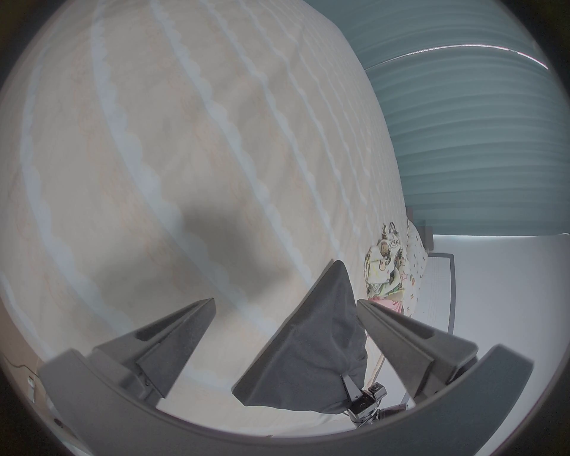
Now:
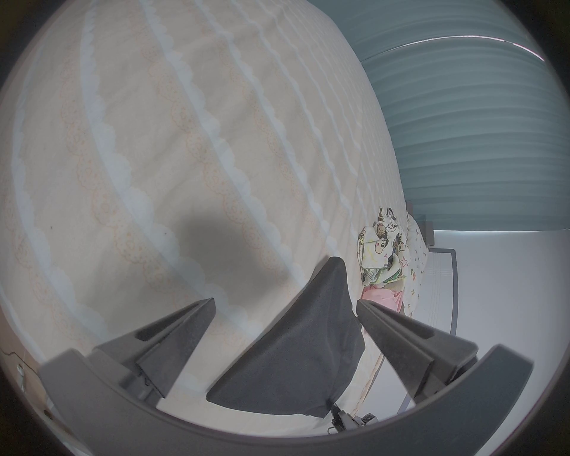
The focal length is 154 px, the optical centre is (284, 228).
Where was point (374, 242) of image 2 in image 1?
[378, 261]
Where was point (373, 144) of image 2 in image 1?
[379, 164]
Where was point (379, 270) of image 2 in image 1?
[382, 284]
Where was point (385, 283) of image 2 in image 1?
[386, 295]
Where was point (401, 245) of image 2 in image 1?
[402, 260]
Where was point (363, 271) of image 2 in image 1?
[368, 285]
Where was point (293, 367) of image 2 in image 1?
[316, 369]
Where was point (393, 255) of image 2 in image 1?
[394, 269]
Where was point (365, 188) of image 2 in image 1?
[371, 212]
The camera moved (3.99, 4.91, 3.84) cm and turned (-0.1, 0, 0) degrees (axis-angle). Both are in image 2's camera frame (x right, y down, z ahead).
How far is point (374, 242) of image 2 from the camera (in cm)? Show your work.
In image 1: (378, 261)
Lens distortion: too large to triangulate
Depth by eye ~ 29.5 cm
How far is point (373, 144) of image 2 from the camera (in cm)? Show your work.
In image 1: (379, 164)
Lens distortion: too large to triangulate
Depth by eye ~ 41.8 cm
